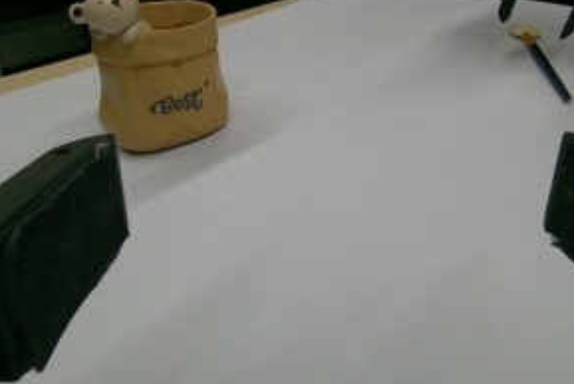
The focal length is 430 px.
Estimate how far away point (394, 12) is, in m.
0.530
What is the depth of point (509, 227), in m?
0.212
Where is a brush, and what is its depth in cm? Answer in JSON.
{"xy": [545, 66], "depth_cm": 36.9}
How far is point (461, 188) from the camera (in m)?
0.239
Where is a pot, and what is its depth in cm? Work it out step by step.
Pixel: (161, 78)
Endpoints: (103, 83), (219, 67)
Size in the image = √((219 − 103)² + (83 − 67)²) = 117 px
True size ≈ 6.9 cm
Distance from the camera = focal length × true size / size in the image = 430 × 6.9 / 117 = 25.4 cm
